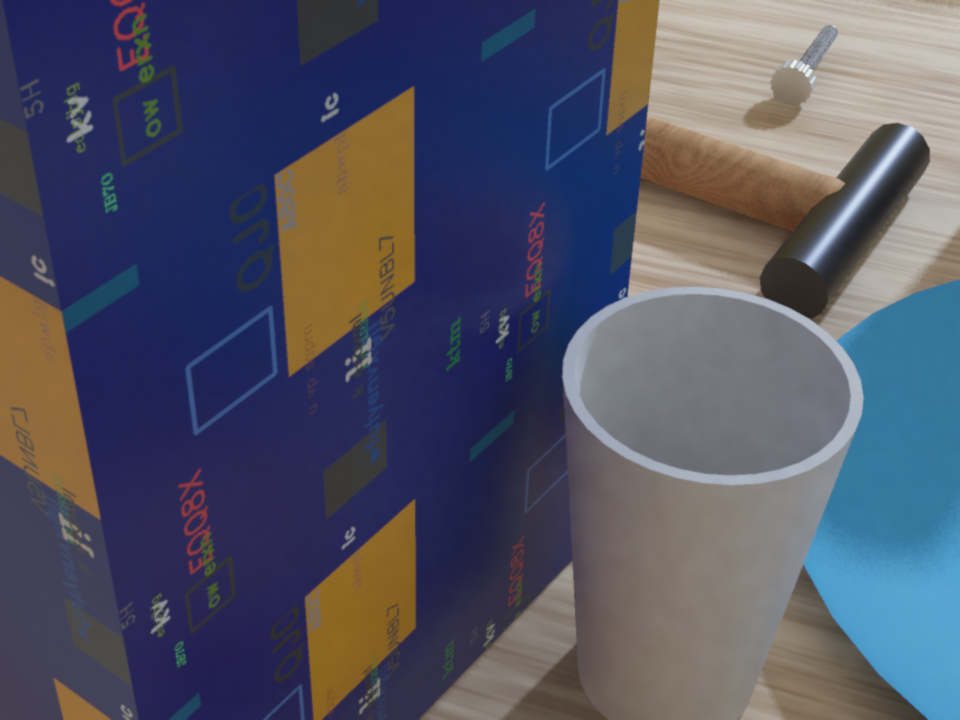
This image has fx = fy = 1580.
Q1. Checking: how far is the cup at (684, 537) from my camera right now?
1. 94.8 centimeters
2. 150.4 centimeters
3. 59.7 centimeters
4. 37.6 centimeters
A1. 4. 37.6 centimeters

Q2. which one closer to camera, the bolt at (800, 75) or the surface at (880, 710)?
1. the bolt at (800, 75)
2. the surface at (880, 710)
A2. 2. the surface at (880, 710)

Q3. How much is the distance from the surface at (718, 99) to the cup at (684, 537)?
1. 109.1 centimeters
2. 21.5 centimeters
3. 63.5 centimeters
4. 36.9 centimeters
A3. 4. 36.9 centimeters

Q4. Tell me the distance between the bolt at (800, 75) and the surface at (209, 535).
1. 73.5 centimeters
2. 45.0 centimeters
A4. 2. 45.0 centimeters

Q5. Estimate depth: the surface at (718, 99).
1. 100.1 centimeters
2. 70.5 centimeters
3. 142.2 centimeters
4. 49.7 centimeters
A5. 2. 70.5 centimeters

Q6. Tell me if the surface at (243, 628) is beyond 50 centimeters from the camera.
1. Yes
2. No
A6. 2. No

